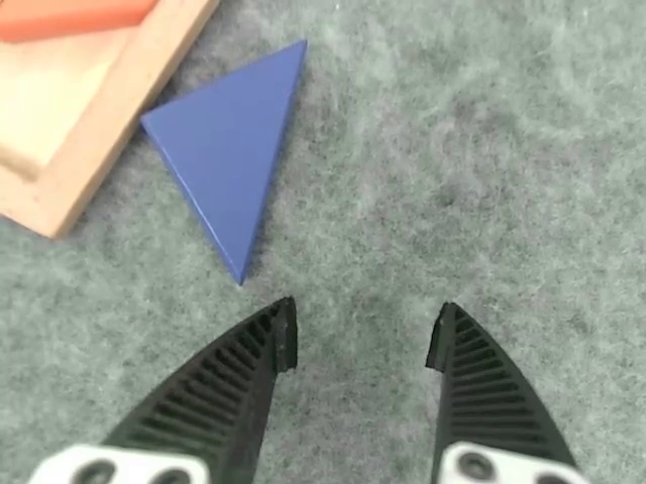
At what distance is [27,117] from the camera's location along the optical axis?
111mm

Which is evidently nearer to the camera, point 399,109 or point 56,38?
point 56,38

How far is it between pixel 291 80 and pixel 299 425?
0.094 meters

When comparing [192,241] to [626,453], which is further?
[626,453]

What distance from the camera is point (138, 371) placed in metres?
0.121

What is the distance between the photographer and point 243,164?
11.5 cm

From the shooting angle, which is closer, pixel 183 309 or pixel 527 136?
pixel 183 309

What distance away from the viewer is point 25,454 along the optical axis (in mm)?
115

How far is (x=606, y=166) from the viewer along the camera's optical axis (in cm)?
15.0

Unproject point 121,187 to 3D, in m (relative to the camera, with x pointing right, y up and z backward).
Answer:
(-0.051, 0.013, -0.119)

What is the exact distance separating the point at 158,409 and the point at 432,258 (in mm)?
86

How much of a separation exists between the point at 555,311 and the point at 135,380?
127 mm

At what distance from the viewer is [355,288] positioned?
133 millimetres

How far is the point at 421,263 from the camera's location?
5.40 inches

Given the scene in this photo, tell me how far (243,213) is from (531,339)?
0.099 metres

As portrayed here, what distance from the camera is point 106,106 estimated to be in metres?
0.109

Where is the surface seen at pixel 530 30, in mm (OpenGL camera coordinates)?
(66, 64, -142)

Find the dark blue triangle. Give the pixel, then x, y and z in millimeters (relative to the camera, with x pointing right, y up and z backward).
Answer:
(232, 152), at (-21, 21, -114)
